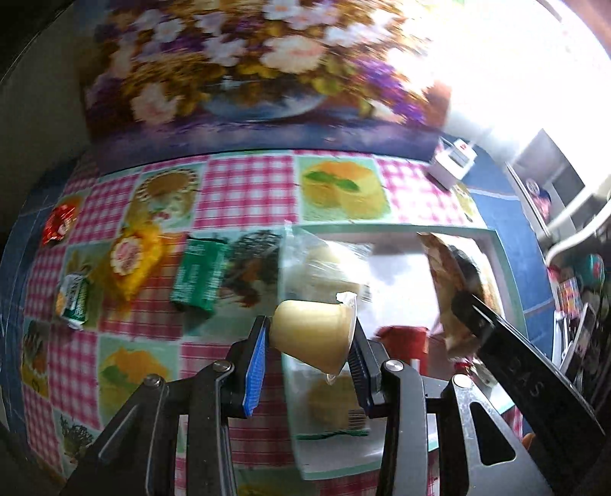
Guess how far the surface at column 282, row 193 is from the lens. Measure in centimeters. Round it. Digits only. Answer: 28
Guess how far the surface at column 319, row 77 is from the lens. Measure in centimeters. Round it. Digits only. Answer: 23
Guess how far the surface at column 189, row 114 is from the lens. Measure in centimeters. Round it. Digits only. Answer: 25
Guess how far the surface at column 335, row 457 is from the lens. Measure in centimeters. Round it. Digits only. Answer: 16
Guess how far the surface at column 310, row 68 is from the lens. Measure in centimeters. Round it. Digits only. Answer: 22
